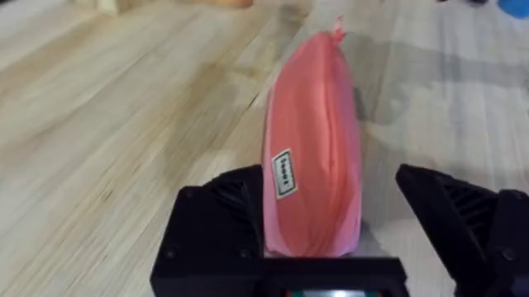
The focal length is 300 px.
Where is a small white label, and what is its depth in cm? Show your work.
Pixel: (282, 161)
Edges: (281, 153), (287, 194)
Size in pixels = sqrt((287 - 281)^2 + (194 - 153)^2) = 41 px
True size: about 3.3 cm
Depth = focal length * true size / size in pixels = 300 * 3.3 / 41 = 24.1 cm
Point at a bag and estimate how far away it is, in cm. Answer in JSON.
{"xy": [311, 149], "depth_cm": 22.2}
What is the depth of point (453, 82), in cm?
44.5
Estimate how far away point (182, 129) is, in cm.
29.4
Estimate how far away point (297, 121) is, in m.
0.233
